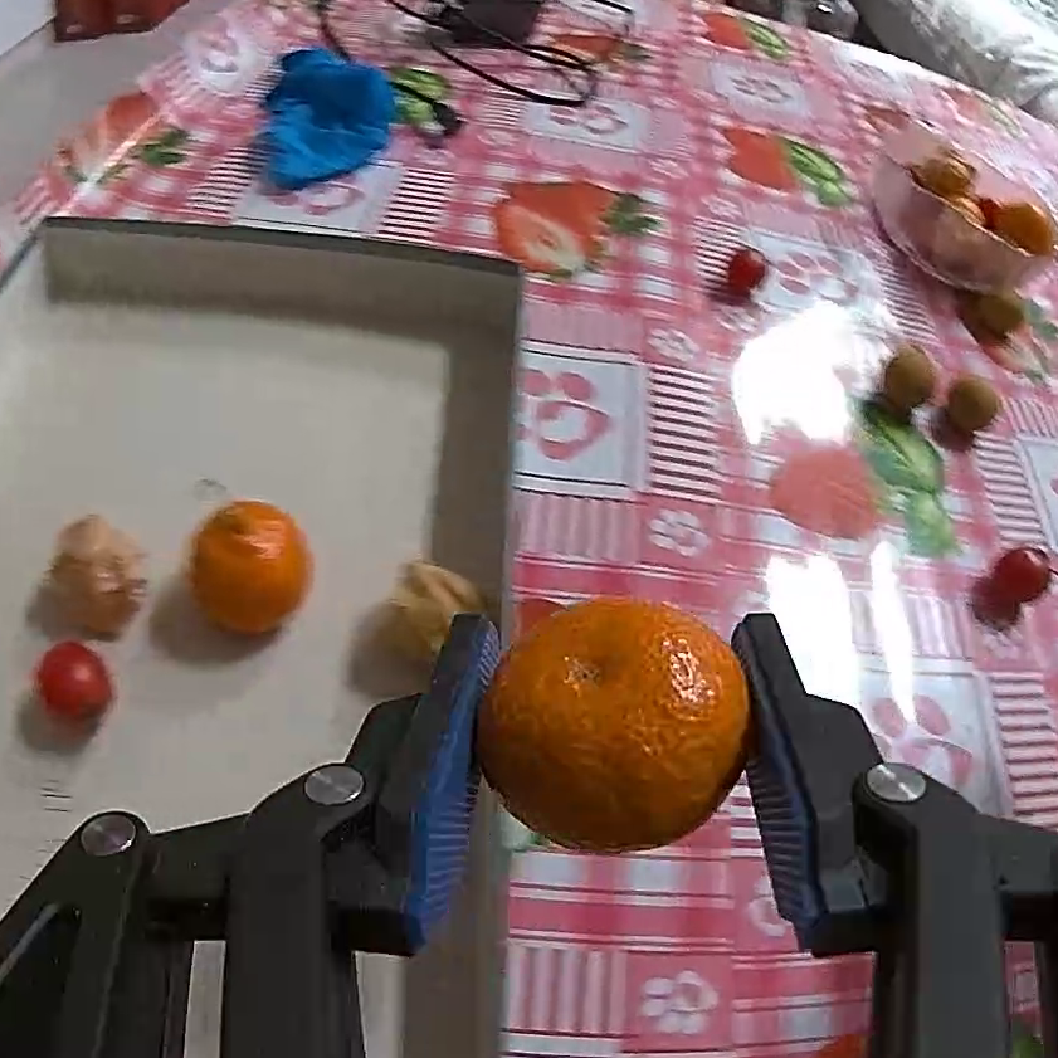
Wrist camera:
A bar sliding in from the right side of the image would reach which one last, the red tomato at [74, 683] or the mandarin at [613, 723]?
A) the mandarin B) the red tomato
B

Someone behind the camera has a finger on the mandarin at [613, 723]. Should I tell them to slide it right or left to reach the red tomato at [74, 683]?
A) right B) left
B

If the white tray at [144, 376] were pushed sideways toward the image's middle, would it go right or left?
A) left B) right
B

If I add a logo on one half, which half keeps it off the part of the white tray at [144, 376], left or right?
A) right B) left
A

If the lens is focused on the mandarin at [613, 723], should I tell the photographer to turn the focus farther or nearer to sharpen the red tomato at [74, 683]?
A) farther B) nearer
A

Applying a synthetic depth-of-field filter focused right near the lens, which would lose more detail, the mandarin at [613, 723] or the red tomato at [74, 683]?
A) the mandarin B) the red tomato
B

